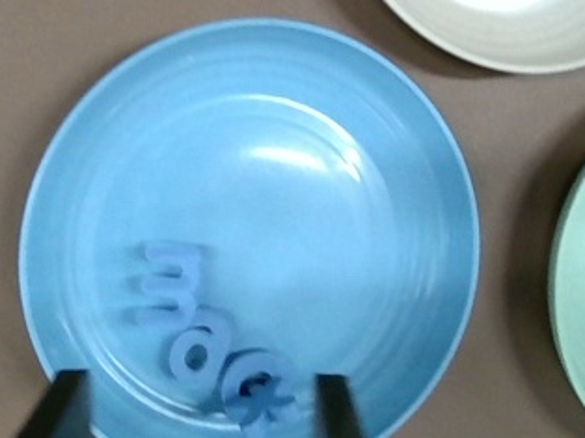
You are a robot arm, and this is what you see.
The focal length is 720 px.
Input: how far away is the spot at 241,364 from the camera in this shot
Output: That's 32.4 cm.
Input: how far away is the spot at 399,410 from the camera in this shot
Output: That's 33.5 cm.
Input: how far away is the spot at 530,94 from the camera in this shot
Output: That's 36.3 cm.
